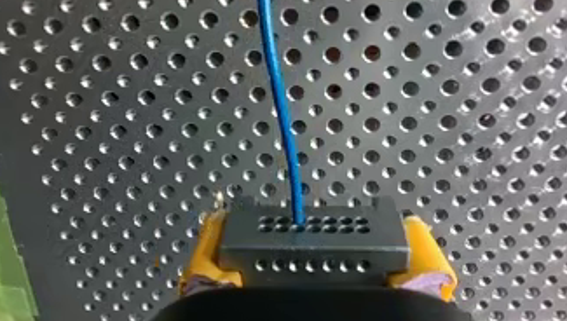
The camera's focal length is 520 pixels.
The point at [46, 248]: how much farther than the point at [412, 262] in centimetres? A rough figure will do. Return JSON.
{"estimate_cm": 23}

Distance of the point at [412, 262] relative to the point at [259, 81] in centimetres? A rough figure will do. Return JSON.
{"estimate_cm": 18}

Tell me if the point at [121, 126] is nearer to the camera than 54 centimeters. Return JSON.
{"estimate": true}

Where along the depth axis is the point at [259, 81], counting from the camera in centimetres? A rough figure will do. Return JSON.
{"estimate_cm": 28}

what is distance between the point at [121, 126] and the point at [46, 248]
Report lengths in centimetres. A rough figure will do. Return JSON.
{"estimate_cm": 11}

